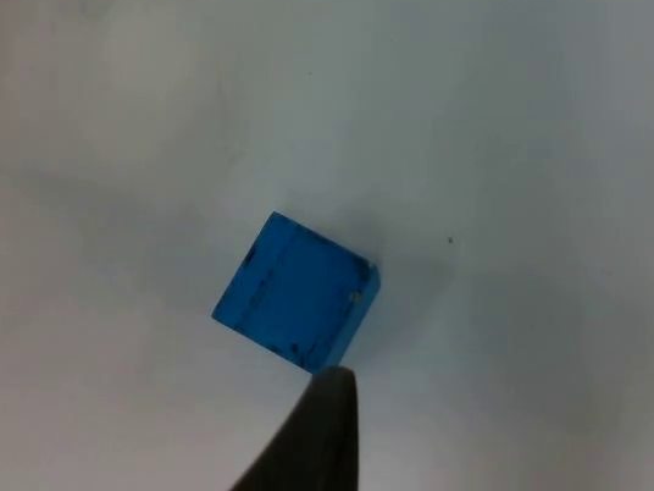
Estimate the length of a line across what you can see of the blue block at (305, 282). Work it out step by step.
Real size ≈ 4.8 cm
Endpoints: (269, 348), (329, 240)
Apparent size = √((329 - 269)² + (348 - 240)²) = 124 px
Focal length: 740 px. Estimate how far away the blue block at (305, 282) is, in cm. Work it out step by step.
Distance from the camera = focal length × real size / apparent size = 740 × 4.8 / 124 = 28.6 cm
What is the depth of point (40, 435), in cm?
33.2
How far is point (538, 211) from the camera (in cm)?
34.5
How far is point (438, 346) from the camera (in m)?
0.333
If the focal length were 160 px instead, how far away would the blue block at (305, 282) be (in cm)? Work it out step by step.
Distance from the camera = focal length × real size / apparent size = 160 × 4.8 / 124 = 6.2 cm
